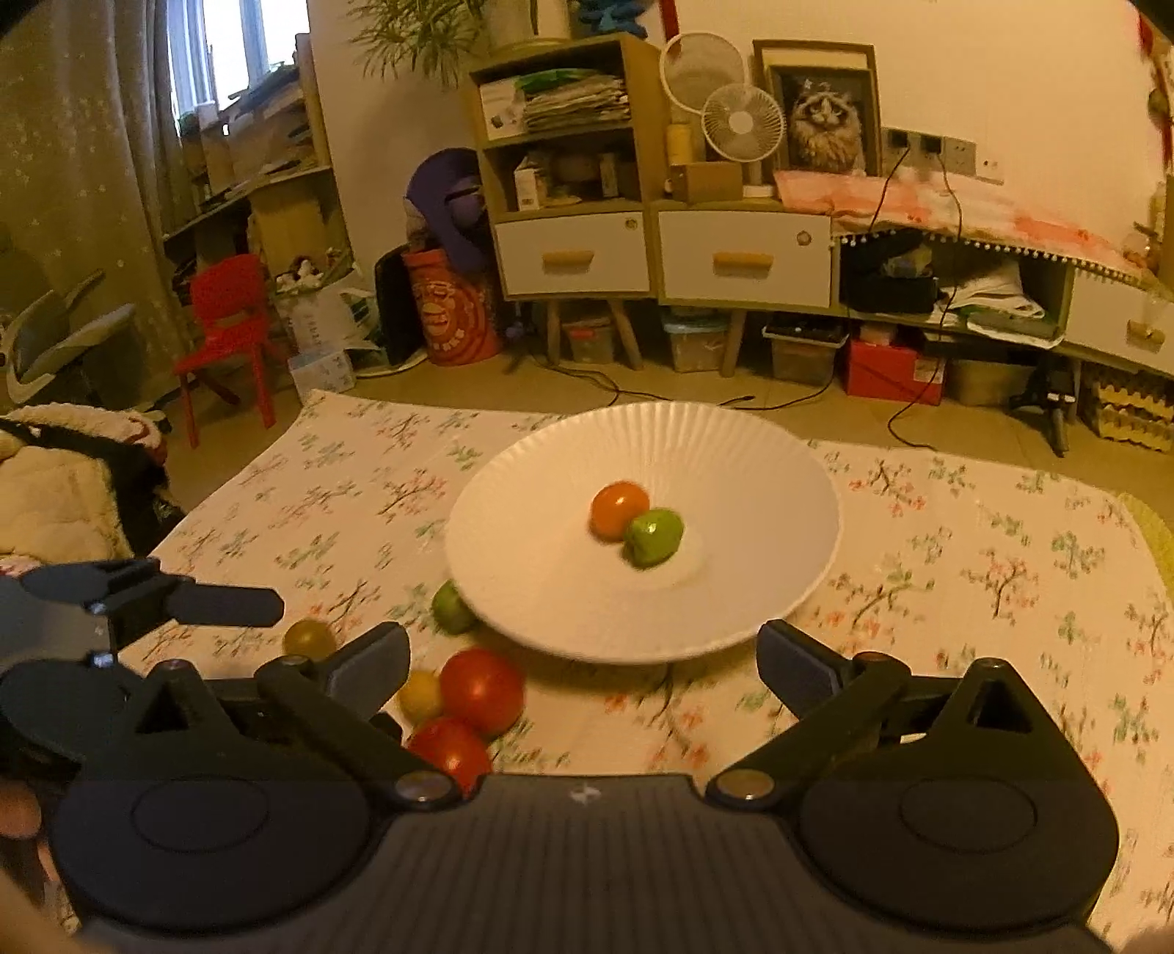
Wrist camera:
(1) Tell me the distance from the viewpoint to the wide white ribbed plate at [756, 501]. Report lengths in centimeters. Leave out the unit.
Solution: 30.2
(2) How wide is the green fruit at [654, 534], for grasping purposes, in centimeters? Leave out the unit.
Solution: 3.1
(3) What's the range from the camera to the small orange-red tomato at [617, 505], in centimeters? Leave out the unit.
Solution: 30.6
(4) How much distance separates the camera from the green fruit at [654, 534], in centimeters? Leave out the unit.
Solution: 28.8
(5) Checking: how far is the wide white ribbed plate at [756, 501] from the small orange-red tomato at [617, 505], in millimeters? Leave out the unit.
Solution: 80
